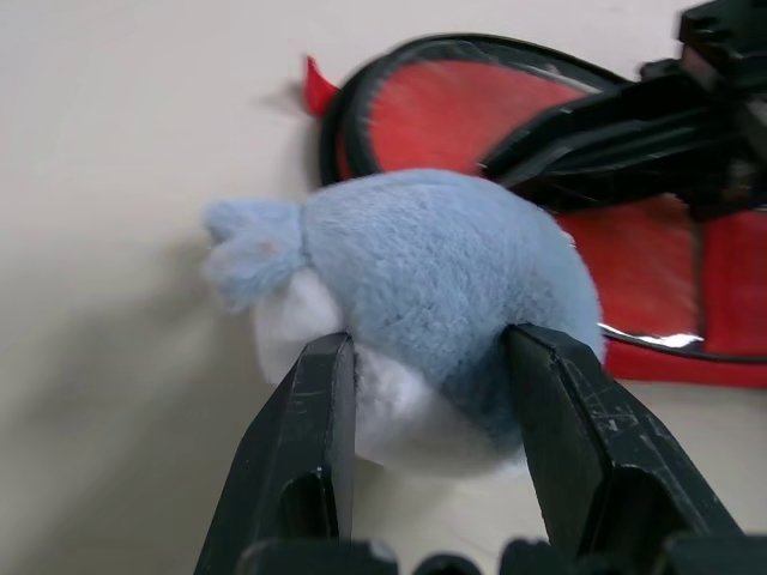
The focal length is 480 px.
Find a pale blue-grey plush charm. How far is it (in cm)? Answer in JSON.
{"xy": [420, 289], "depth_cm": 9.4}
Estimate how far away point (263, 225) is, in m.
0.102
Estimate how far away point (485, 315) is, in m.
0.098
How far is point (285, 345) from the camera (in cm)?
10.1
